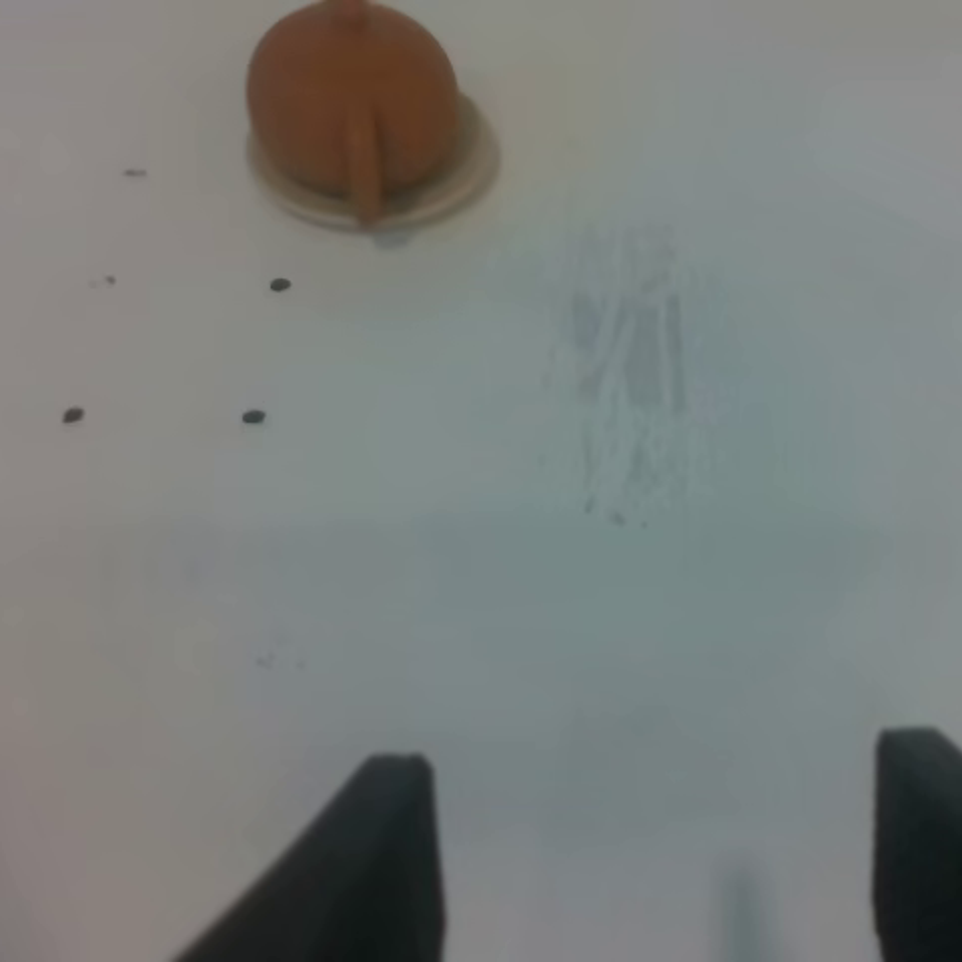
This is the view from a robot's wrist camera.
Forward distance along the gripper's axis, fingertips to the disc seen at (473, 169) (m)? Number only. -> 0.445
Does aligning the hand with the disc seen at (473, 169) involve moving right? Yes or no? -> no
